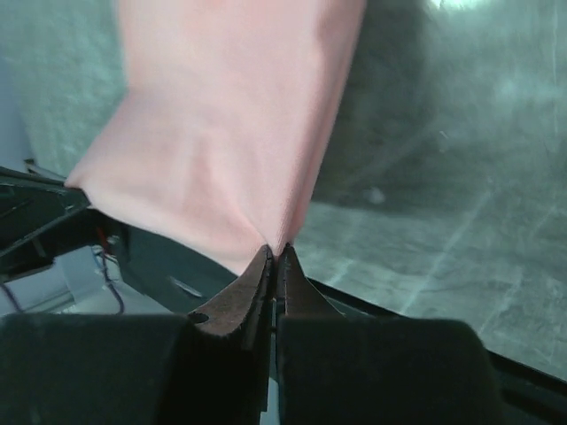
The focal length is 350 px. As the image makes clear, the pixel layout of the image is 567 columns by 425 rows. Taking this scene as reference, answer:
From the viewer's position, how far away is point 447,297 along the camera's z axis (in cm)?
18.9

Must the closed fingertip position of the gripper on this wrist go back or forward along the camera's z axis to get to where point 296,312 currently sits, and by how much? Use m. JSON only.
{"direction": "back", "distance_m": 0.069}

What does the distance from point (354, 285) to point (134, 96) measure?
0.22m

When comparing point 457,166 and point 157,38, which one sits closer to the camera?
point 457,166

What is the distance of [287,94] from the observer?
174 mm

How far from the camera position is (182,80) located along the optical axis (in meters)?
0.23

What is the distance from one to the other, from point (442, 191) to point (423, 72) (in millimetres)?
58

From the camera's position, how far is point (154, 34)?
238mm

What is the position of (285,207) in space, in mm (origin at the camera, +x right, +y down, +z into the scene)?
(-2, -1, 140)

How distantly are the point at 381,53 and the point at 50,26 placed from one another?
1.373 feet

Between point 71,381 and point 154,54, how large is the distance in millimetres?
259

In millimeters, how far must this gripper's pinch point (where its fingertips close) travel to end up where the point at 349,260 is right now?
89

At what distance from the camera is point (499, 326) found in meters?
0.18

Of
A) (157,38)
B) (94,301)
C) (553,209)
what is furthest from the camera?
(94,301)

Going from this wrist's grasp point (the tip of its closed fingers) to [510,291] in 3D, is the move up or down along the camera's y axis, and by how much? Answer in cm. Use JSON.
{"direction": "down", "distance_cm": 2.1}

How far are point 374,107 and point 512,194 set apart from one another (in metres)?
0.08

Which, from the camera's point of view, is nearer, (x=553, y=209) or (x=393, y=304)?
(x=553, y=209)

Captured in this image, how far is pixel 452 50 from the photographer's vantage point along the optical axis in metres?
0.15

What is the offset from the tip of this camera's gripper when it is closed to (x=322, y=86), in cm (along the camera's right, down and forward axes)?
(2.0, -7.5, 0.9)

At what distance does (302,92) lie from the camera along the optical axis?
0.541ft

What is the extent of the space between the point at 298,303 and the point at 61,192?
25.3cm

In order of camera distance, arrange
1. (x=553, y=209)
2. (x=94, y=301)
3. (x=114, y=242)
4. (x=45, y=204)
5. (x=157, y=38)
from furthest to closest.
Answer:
(x=94, y=301), (x=114, y=242), (x=45, y=204), (x=157, y=38), (x=553, y=209)

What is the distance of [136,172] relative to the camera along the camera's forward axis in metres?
0.25

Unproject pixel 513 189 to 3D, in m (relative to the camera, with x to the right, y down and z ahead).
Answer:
(0.099, -0.009, 0.153)

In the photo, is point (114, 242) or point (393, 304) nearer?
point (393, 304)

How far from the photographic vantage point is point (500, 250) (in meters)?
0.16

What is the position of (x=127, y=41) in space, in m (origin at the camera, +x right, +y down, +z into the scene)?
(-0.123, -0.128, 0.260)
